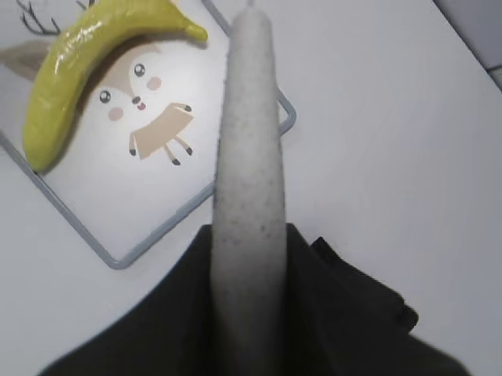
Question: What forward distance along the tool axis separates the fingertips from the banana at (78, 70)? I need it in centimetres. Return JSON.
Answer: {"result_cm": 22.1}

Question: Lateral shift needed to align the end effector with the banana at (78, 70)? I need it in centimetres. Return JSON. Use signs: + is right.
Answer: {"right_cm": -13.2}

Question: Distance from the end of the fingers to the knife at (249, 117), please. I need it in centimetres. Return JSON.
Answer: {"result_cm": 4.7}

